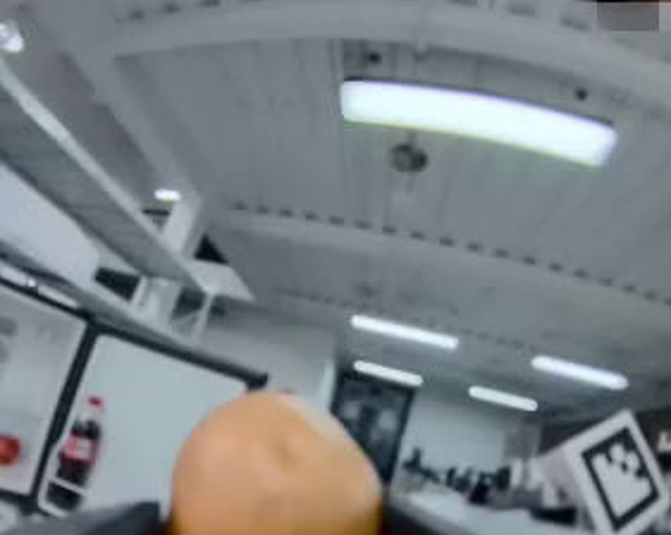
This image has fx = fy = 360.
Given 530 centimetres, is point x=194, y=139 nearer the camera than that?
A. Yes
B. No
A
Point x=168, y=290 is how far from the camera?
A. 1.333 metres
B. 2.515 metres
B
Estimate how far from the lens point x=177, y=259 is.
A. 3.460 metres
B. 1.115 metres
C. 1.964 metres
C
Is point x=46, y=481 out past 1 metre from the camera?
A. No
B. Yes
A
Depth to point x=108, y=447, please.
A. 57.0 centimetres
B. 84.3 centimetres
A
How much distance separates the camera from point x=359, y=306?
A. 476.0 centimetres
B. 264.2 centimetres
A
